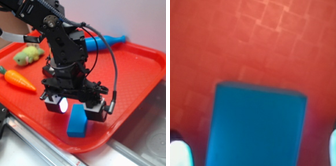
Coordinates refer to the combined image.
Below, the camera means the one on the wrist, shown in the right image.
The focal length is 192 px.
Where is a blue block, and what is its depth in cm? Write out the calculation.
Pixel: (252, 147)
Endpoints: (207, 144), (298, 157)
Span in pixels = sqrt((298 - 207)^2 + (157 - 144)^2) = 92 px
Actual span: about 3.3 cm
Distance from the camera = focal length * actual span / span in pixels = 192 * 3.3 / 92 = 6.9 cm
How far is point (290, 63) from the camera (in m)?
0.085
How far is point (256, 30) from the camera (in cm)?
8.5
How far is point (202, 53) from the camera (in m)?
0.085
